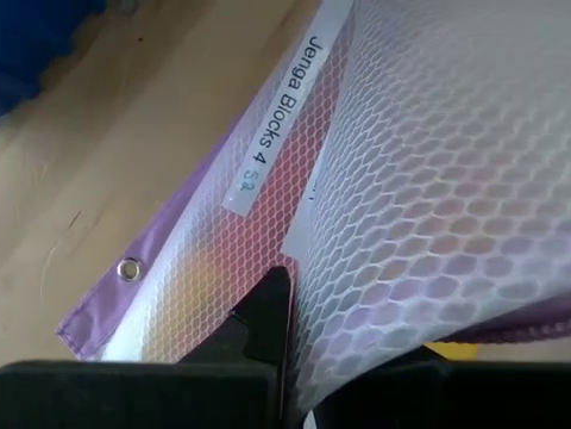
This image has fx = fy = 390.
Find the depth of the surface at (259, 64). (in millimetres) 219 mm
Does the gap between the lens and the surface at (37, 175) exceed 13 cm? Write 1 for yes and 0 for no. 1
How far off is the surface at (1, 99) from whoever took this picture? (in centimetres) 20.1 cm
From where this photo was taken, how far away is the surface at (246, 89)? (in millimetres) 218 mm
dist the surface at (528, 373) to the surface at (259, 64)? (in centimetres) 21.1 cm
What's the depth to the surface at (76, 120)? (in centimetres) 21.6 cm
